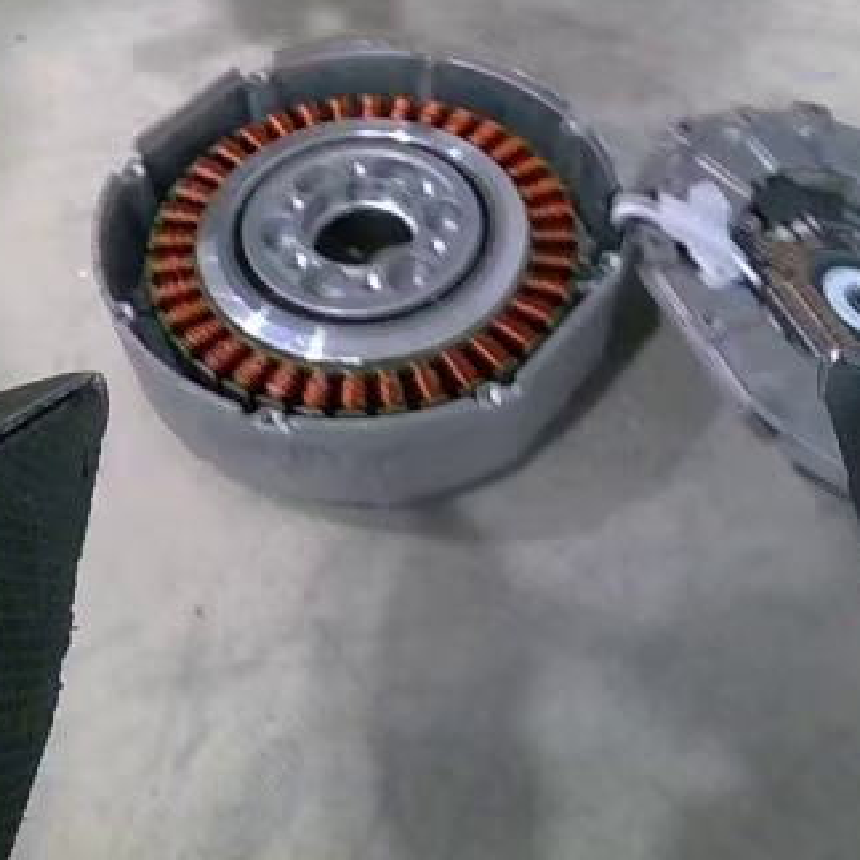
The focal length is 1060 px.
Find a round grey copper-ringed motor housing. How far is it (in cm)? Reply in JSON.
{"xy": [355, 248], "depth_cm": 19.9}
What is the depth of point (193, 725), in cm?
16.3
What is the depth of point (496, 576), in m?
0.174
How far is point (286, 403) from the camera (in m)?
0.172
